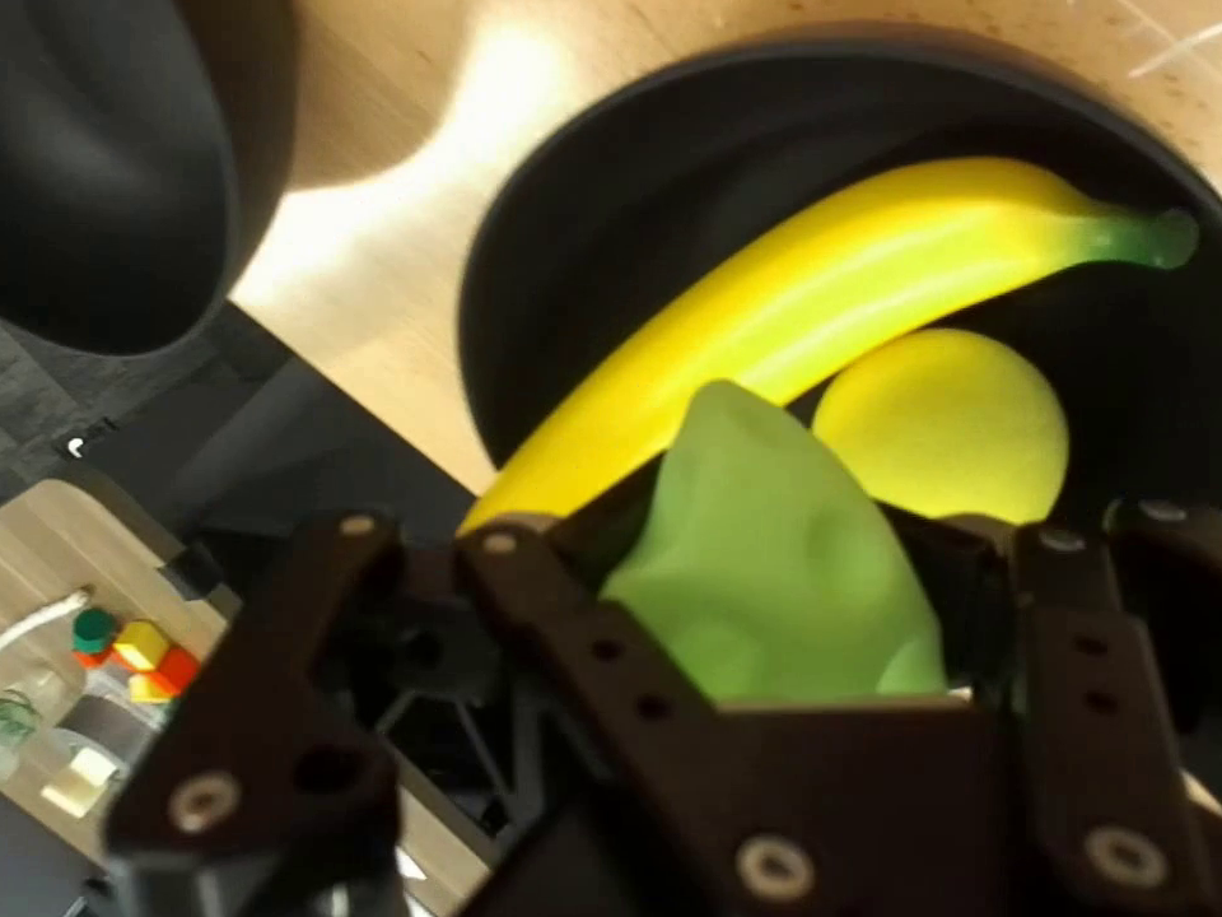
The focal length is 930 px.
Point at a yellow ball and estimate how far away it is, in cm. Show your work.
Location: (940, 422)
Endpoints: (830, 385), (1065, 463)
Size in pixels = √((1065 − 830)² + (463 − 385)²) = 248 px
Actual size ≈ 5.6 cm
Depth = focal length × actual size / size in pixels = 930 × 5.6 / 248 = 21.0 cm
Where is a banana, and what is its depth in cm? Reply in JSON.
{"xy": [945, 231], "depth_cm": 19.0}
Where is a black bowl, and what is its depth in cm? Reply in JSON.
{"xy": [730, 138], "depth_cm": 22.4}
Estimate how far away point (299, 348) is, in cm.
36.0
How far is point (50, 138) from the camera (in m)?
0.313
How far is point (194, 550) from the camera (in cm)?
92.7
